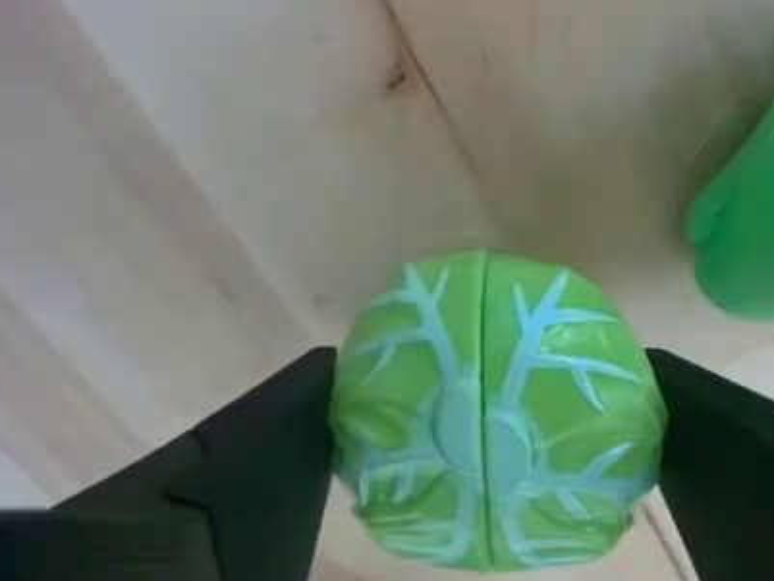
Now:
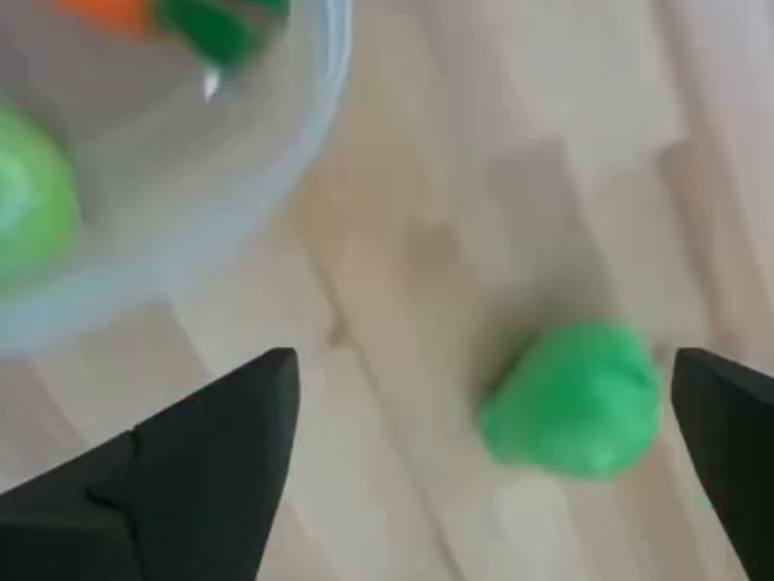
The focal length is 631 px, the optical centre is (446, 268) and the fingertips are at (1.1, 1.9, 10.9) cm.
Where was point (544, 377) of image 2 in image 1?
out of view
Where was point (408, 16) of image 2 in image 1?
out of view
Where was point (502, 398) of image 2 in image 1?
[736, 166]
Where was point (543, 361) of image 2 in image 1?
out of view
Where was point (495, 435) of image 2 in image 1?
[719, 251]
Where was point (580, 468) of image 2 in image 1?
out of view
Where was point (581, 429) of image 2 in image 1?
out of view
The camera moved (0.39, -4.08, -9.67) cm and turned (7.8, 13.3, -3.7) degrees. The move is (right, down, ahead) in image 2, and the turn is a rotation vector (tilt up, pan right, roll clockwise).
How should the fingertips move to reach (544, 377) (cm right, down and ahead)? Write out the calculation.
Same point in image 1: out of view, so can't triangulate
Estimated depth: about 19.0 cm
Right of the camera = (x - centre x) * depth / focal length = (544 - 446) * 19.0 / 631 = 3.0 cm
Down from the camera = (y - centre y) * depth / focal length = (377 - 268) * 19.0 / 631 = 3.3 cm
From the fingertips = (right, down, depth) - fingertips = (3.0, 3.3, 19.0) - (1.1, 1.9, 10.9) = (1.9, 1.4, 8.1) cm
Between the fingers? no
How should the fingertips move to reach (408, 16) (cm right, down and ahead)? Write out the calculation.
Same point in image 1: out of view, so can't triangulate
Estimated depth: about 18.6 cm
Right of the camera = (x - centre x) * depth / focal length = (408 - 446) * 18.6 / 631 = -1.1 cm
Down from the camera = (y - centre y) * depth / focal length = (16 - 268) * 18.6 / 631 = -7.4 cm
From the fingertips = (right, down, depth) - fingertips = (-1.1, -7.4, 18.6) - (1.1, 1.9, 10.9) = (-2.2, -9.3, 7.7) cm
Between the fingers? no
